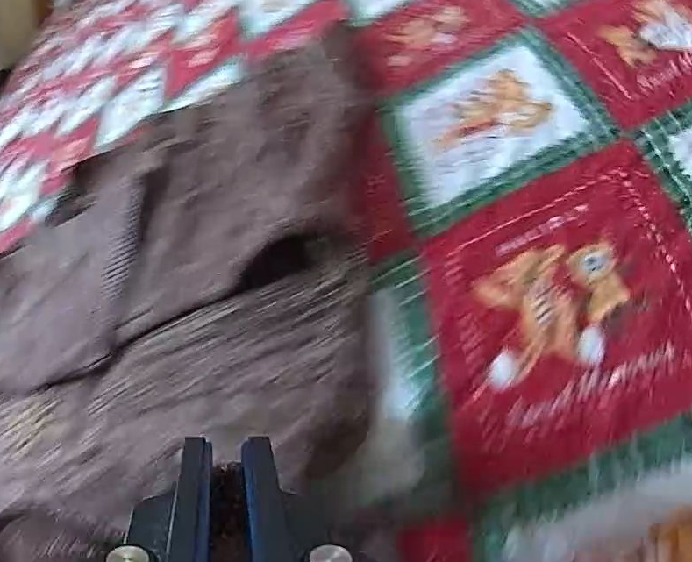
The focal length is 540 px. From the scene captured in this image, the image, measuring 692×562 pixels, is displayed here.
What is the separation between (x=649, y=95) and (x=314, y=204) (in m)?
0.147

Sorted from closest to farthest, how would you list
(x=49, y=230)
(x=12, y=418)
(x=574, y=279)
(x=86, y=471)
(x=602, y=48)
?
(x=574, y=279), (x=602, y=48), (x=86, y=471), (x=12, y=418), (x=49, y=230)

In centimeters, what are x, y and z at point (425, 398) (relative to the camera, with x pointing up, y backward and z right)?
(-3.7, -17.1, 2.7)

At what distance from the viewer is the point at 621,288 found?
0.154 metres

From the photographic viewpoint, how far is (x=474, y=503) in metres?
0.148

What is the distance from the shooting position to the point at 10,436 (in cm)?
30.4

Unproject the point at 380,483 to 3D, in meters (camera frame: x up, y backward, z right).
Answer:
(-0.064, -0.163, 0.013)

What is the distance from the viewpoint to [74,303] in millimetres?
336

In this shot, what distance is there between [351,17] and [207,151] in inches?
5.66

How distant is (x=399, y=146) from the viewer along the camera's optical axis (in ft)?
0.790

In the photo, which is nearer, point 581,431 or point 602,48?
point 581,431

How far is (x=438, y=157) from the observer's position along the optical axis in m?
0.224

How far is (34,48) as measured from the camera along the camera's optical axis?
3.981 ft

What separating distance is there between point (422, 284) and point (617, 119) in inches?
4.04

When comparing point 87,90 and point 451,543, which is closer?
point 451,543

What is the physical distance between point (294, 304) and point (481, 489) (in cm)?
10.3

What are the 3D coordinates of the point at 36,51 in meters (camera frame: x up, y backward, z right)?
(0.636, -1.161, -0.784)

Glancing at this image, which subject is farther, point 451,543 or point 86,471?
point 86,471

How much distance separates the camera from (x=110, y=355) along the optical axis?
28.0 cm

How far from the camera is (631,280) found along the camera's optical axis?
15.4 centimetres

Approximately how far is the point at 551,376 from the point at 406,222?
0.087 meters

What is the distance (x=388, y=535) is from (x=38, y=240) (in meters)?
0.418

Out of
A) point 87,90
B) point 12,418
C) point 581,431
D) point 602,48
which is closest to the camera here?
point 581,431
